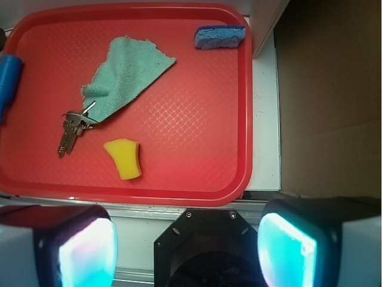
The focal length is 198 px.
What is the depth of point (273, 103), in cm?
30.2
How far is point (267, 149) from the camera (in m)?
0.296
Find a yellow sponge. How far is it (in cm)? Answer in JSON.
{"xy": [124, 157], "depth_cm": 25.8}
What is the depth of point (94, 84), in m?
0.292
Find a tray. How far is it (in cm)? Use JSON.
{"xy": [242, 119], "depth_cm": 28.6}
